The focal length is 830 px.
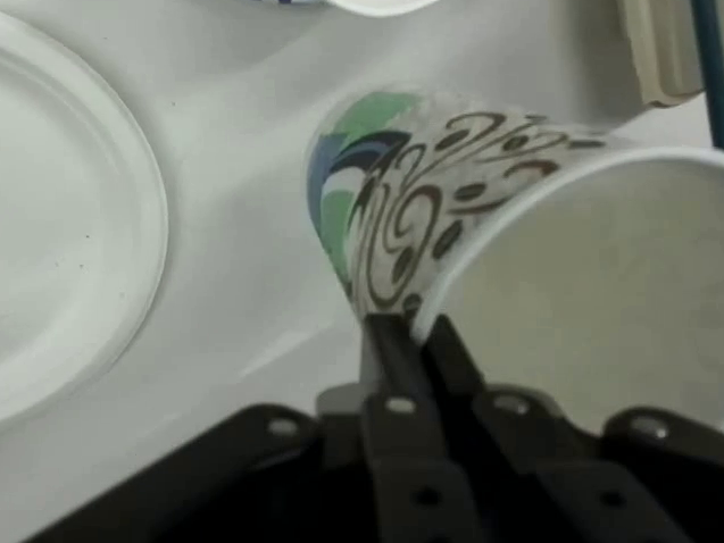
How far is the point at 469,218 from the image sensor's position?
0.160 meters

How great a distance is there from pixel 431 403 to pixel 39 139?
27.9cm

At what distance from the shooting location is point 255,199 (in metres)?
0.424

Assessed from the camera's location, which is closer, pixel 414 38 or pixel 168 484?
pixel 168 484

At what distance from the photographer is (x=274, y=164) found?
418 millimetres

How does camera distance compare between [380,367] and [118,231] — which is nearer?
[380,367]

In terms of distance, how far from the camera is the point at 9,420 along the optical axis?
0.409m

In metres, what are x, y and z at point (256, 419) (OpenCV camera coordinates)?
(-0.015, 0.021, 0.118)

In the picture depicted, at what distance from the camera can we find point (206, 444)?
0.113m

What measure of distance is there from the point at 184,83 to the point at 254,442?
11.36 inches

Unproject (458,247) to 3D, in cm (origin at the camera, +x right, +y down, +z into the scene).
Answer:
(1.7, -0.4, 15.5)

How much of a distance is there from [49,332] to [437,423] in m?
0.327

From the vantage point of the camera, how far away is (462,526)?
3.71 inches

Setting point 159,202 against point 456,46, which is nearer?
point 159,202

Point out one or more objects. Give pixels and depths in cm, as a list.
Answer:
- white plate (75, 249): 38.9 cm
- teal rod (706, 22): 35.3 cm
- paper cup (456, 186): 17.2 cm

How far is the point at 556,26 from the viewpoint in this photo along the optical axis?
452mm

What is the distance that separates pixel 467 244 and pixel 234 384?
35.4cm

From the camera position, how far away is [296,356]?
1.628 feet
